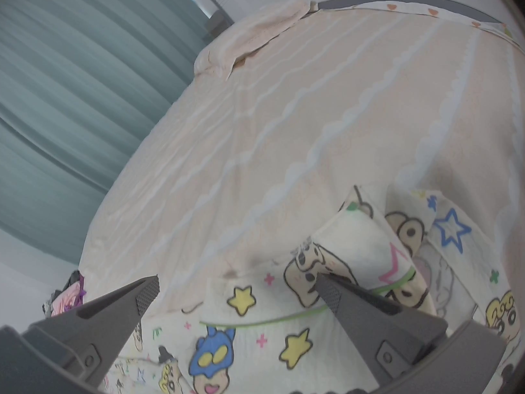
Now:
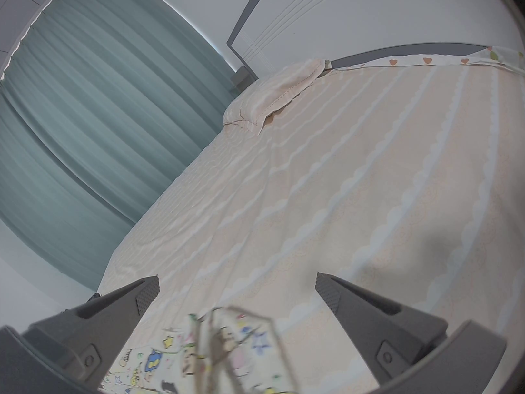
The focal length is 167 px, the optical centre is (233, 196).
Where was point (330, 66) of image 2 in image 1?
[317, 8]
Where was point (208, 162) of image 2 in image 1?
[174, 117]
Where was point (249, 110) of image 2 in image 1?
[217, 52]
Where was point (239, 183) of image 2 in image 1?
[199, 135]
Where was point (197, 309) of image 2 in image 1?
hidden
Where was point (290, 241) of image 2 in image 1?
[249, 208]
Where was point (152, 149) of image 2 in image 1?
[117, 109]
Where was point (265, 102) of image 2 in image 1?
[236, 42]
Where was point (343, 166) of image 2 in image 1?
[327, 105]
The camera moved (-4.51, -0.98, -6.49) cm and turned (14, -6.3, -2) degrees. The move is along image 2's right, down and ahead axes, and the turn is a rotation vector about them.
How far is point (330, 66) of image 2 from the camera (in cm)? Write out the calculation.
Same point in image 1: (317, 8)
Lens distortion: too large to triangulate
Depth by eye ≈ 50.4 cm
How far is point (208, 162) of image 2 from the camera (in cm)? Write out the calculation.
Same point in image 1: (174, 117)
Lens distortion: too large to triangulate
Depth by eye ≈ 81.5 cm
